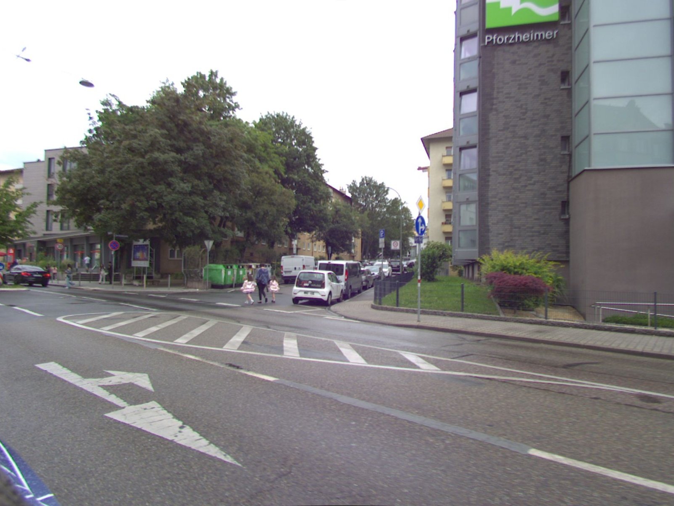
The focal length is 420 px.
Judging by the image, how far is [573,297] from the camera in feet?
53.6

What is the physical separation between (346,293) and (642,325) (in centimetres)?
1277

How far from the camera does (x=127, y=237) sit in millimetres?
33772

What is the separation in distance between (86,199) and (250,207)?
460 inches

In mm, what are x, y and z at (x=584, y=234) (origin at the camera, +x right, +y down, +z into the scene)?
(8958, -664, 15094)

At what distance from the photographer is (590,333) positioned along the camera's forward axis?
10352 millimetres

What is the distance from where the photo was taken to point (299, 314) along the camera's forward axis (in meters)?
15.0

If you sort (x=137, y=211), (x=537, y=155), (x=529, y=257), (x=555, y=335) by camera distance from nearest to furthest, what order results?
(x=555, y=335)
(x=529, y=257)
(x=537, y=155)
(x=137, y=211)

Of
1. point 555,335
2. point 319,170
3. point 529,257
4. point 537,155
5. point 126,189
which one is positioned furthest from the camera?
point 319,170

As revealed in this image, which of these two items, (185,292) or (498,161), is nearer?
(498,161)

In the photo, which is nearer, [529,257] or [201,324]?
[201,324]

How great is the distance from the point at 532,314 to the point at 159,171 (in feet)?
73.3

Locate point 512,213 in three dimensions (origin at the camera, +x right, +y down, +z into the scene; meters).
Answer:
(7.27, -1.59, 17.27)

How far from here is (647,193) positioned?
14.3 metres

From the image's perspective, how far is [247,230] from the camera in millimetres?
34443

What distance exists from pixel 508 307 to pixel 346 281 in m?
9.23

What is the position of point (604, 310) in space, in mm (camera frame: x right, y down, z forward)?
(7980, 1648, 12399)

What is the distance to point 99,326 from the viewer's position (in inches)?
403

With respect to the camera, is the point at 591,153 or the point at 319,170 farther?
the point at 319,170

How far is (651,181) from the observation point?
1428cm

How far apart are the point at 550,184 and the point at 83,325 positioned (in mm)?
16867

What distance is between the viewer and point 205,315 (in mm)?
13677

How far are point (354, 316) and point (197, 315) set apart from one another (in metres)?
5.15
